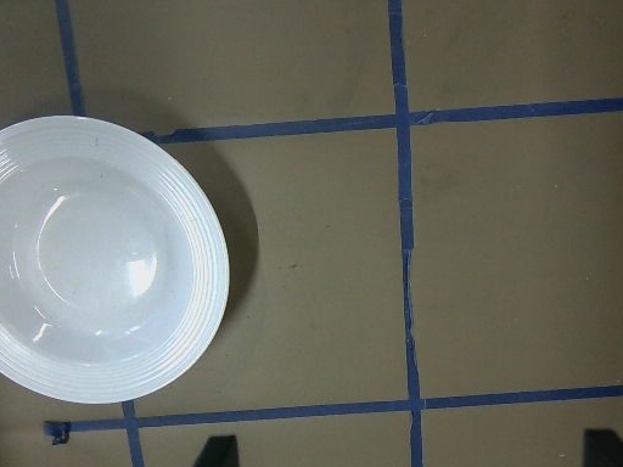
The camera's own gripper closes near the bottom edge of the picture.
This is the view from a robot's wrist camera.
<question>Operator question: is the plate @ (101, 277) to the gripper's left in this view?
[a] No
[b] Yes</question>
<answer>b</answer>
<question>How far ahead, along the approach direction, is the plate from the gripper fingers?
[a] 0.636 m
[b] 0.136 m
[c] 0.294 m</question>
<answer>c</answer>
